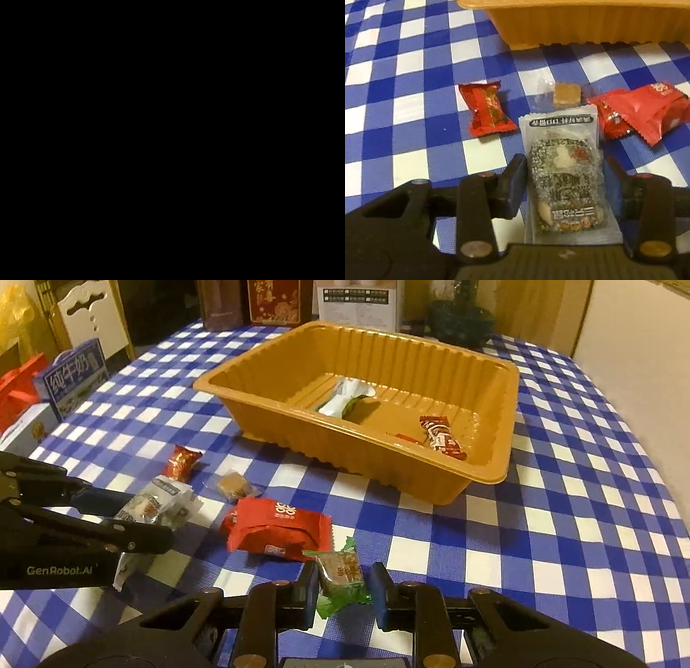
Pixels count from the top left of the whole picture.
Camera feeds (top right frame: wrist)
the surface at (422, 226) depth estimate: 3.1 in
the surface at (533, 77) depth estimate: 9.9 in
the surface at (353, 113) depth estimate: 9.5 in
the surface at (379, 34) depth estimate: 11.7 in
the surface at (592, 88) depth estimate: 9.4 in
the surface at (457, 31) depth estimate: 11.4 in
